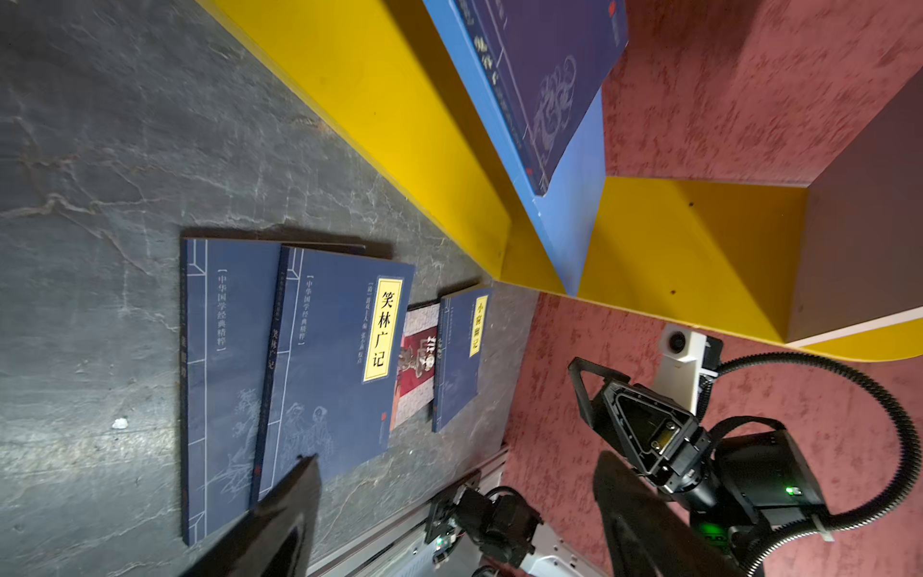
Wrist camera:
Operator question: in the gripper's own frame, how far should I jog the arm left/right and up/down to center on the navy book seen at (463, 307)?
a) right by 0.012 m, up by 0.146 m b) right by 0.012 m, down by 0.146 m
b

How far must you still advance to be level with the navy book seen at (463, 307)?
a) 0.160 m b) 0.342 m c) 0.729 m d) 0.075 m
b

